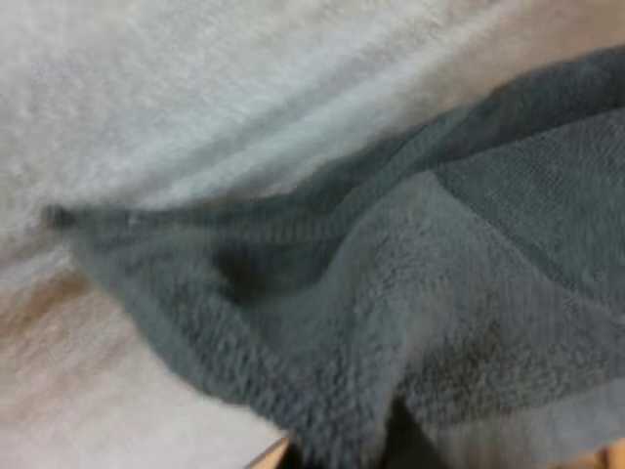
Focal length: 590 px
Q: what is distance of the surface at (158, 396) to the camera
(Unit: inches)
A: Close to 13.7 inches.
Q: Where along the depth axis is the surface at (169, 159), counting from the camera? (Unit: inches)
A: The camera is 13.3 inches from the surface at (169, 159).
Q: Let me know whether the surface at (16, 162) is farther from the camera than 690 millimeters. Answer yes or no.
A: No
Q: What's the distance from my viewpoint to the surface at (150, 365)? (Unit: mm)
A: It's about 346 millimeters away.
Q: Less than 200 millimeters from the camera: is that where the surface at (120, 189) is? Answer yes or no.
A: No
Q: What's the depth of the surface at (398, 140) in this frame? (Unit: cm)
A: The surface at (398, 140) sits about 36.4 centimeters away.
